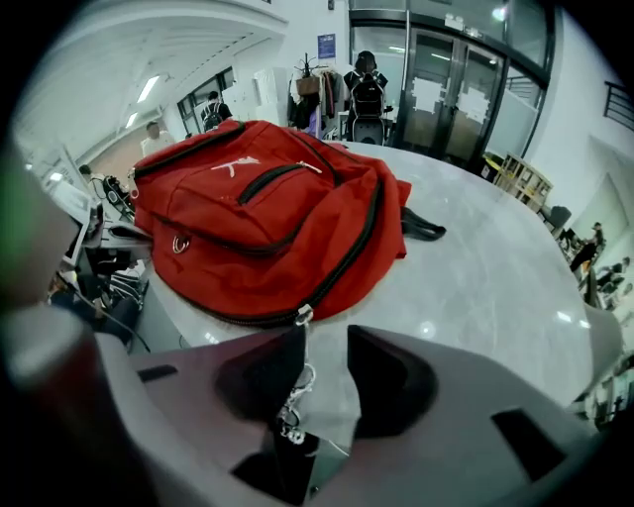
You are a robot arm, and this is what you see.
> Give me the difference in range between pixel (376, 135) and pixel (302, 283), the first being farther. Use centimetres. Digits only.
114.7
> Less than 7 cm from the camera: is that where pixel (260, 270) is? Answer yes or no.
no
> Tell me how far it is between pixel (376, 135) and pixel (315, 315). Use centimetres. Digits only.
182.0
